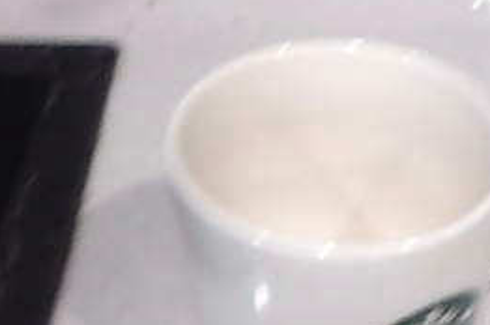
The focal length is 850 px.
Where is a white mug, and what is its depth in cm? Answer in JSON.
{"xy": [356, 198], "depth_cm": 27.6}
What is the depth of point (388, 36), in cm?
41.7
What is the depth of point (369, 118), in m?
0.253
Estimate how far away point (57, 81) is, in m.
0.368
